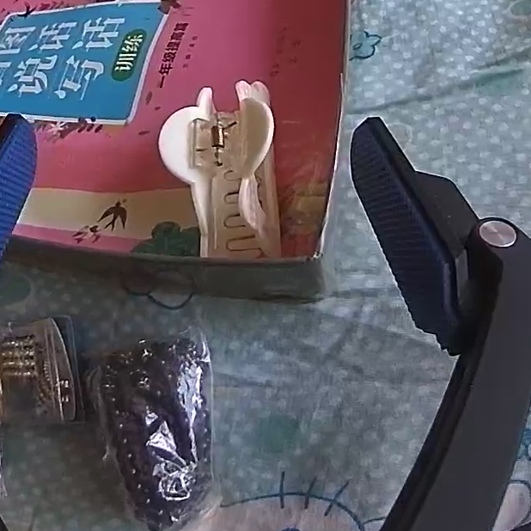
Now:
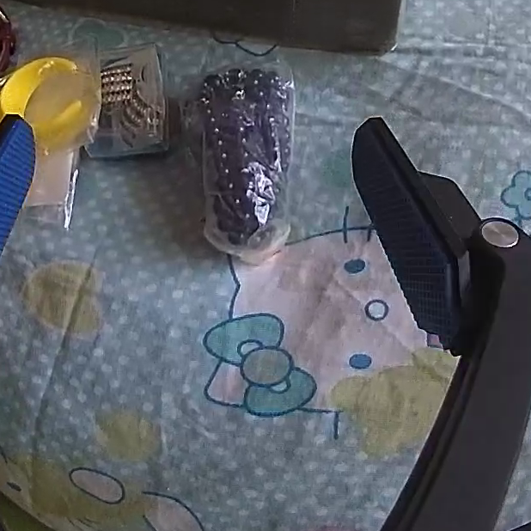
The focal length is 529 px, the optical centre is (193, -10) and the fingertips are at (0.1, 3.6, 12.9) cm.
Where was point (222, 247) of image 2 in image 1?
[149, 524]
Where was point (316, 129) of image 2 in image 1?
[245, 391]
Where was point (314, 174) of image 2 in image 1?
[246, 441]
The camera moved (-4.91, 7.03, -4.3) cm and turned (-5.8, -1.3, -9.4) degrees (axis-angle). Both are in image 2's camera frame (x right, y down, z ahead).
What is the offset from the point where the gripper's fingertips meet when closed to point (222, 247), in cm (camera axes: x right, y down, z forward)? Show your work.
Same point in image 1: (149, 524)
Lens distortion: too large to triangulate
Depth ≈ 16.1 cm
Right of the camera ≈ 1.0 cm
Down from the camera ≈ 8.6 cm
Offset = (right, down, depth) - fingertips = (1.0, 8.6, 16.1) - (0.1, 3.6, 12.9) = (0.9, 5.0, 3.2) cm
Would the fingertips close on that exact spot? no
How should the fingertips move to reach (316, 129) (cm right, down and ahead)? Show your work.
Same point in image 1: (245, 391)
Lens distortion: too large to triangulate
Depth ≈ 19.7 cm
Right of the camera ≈ 4.8 cm
Down from the camera ≈ 5.4 cm
Offset = (right, down, depth) - fingertips = (4.8, 5.4, 19.7) - (0.1, 3.6, 12.9) = (4.7, 1.8, 6.8) cm
Would the fingertips close on that exact spot? no
